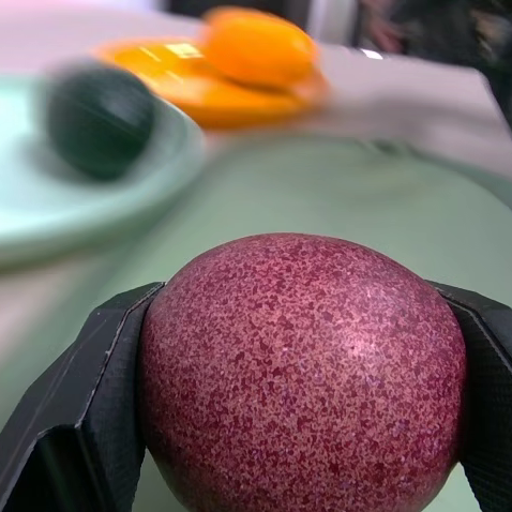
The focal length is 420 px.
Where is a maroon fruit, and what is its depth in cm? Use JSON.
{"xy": [302, 364], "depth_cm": 6.3}
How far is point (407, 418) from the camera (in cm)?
6.4
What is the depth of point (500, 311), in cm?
7.5
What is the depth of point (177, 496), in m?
0.073
